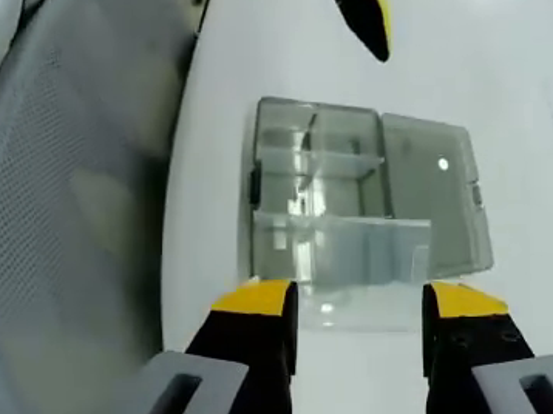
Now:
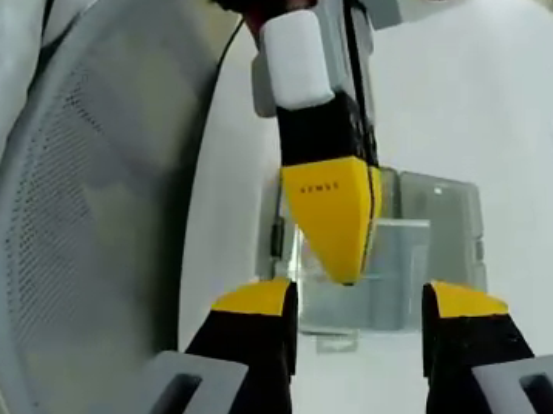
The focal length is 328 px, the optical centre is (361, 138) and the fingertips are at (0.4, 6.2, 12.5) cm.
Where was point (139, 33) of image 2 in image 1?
[118, 0]
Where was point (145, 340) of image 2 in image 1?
[130, 328]
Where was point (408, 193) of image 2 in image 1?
[392, 139]
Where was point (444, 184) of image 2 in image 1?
[431, 128]
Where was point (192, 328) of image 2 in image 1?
[189, 325]
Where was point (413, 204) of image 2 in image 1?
[398, 150]
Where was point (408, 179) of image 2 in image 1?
[391, 123]
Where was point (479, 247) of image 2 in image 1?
[476, 193]
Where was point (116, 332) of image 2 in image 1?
[99, 320]
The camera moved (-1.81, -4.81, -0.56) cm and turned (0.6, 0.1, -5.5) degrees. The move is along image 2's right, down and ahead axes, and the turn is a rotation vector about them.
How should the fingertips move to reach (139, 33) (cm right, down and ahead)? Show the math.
Same point in image 1: (118, 0)
Lens distortion: too large to triangulate
Estimated depth ≈ 21.6 cm
Right of the camera ≈ -18.4 cm
Down from the camera ≈ -8.7 cm
From the fingertips = (right, down, depth) - fingertips = (-18.4, -8.7, 21.6) - (0.4, 6.2, 12.5) = (-18.8, -14.9, 9.1) cm
Is that point where the fingertips would close? no
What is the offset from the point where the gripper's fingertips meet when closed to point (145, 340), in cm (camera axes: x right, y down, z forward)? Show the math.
Same point in image 1: (130, 328)
Lens distortion: too large to triangulate
Estimated depth ≈ 18.8 cm
Right of the camera ≈ -17.8 cm
Down from the camera ≈ 16.7 cm
From the fingertips = (right, down, depth) - fingertips = (-17.8, 16.7, 18.8) - (0.4, 6.2, 12.5) = (-18.2, 10.5, 6.3) cm
Is that point where the fingertips would close? no
